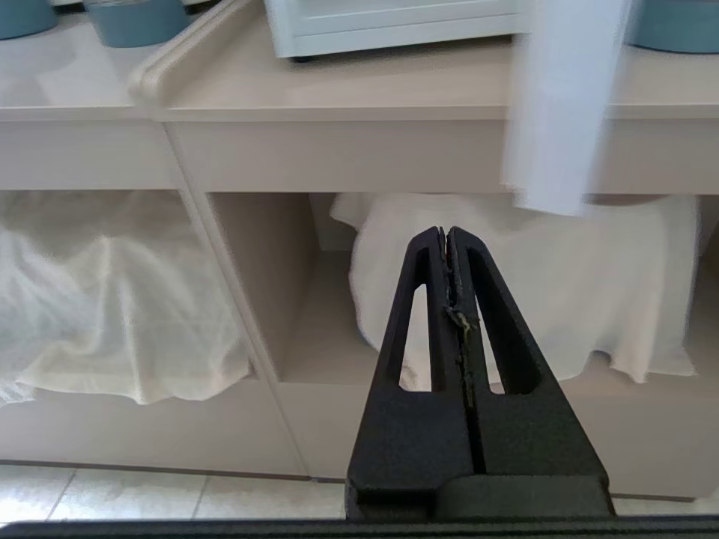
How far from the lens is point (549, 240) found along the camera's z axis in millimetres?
676

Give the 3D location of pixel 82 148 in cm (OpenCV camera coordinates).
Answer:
(-30.9, -13.5, 56.4)

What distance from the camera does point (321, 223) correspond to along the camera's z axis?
103.1 centimetres

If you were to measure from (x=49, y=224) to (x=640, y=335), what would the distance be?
1.015m

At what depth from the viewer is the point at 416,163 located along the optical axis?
50.9cm

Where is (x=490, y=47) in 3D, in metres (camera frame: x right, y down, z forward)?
(0.154, -0.260, 0.548)

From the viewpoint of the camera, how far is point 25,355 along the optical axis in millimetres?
951

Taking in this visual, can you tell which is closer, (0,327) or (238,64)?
(238,64)

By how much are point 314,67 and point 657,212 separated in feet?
1.614

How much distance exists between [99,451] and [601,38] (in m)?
1.266

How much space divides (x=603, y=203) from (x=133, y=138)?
0.572 m

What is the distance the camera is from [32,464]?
4.052 ft

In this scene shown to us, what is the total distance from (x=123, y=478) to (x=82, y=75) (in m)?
0.964

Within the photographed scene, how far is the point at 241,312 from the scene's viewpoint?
73.5cm

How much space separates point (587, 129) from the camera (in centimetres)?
25.0

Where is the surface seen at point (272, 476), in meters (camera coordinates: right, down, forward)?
(-0.199, 0.479, 1.132)

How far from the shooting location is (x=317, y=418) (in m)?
0.924

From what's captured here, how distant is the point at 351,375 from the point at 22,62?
2.107ft

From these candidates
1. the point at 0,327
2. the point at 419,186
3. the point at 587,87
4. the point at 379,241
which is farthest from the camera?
the point at 0,327

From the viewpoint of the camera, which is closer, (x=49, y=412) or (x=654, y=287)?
(x=654, y=287)

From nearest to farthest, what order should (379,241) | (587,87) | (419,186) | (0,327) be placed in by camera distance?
1. (587,87)
2. (419,186)
3. (379,241)
4. (0,327)

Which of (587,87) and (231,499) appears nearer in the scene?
(587,87)

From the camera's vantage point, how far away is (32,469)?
123.3 cm
